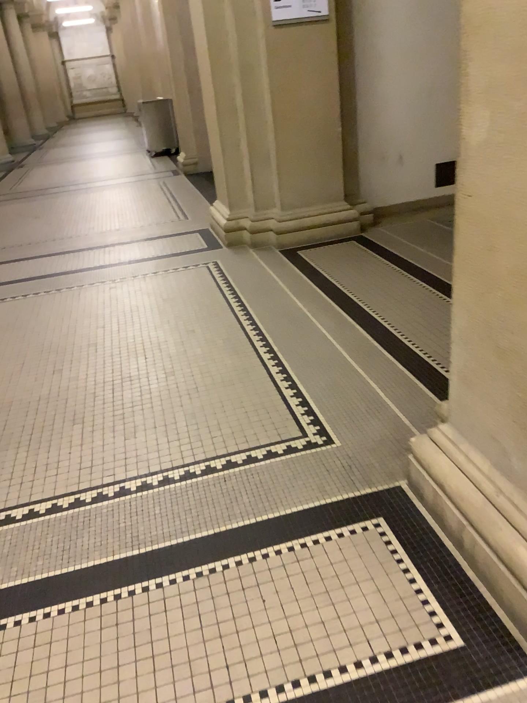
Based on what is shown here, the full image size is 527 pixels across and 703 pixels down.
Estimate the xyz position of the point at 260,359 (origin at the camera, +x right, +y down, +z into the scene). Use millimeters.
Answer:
(-8, 81, 2973)

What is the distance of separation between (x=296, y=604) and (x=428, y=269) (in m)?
2.78

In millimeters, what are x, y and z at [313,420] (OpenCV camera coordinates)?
(208, 314, 2412)

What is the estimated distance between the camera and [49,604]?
5.52ft

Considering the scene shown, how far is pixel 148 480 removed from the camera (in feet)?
7.10

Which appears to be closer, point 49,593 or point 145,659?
point 145,659

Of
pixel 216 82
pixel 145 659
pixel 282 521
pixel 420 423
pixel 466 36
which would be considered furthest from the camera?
pixel 216 82

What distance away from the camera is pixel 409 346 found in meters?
2.89

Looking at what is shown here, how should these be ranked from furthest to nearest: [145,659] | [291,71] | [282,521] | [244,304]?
[291,71]
[244,304]
[282,521]
[145,659]

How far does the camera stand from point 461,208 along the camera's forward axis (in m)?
1.42

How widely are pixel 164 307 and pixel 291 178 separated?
164 cm

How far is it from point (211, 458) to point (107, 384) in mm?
912

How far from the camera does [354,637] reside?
1483mm

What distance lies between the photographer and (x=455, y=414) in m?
1.75

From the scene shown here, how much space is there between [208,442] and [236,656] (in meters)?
0.97

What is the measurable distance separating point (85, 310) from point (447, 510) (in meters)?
2.91

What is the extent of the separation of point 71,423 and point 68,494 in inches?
20.5

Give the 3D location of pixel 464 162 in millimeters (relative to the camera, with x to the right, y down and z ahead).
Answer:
(473, -426, 1373)

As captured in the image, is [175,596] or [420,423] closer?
[175,596]

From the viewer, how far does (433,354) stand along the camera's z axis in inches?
110

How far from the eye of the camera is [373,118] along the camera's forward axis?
15.8 feet

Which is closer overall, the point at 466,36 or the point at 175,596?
the point at 466,36

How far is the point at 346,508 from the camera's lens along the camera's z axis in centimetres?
192
